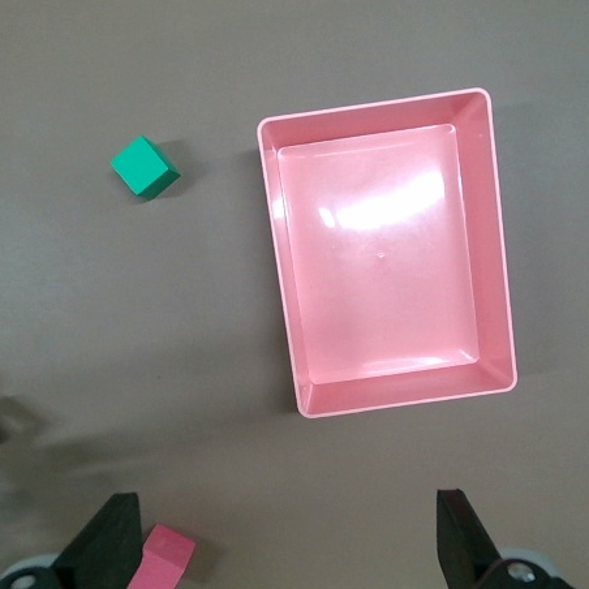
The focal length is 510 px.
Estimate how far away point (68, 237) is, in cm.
63.1
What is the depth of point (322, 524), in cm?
67.7
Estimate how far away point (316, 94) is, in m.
0.607
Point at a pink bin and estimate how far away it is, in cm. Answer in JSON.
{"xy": [495, 249], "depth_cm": 54.8}
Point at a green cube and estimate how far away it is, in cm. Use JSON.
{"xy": [146, 168], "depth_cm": 57.0}
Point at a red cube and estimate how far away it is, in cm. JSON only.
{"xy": [164, 564], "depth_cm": 63.0}
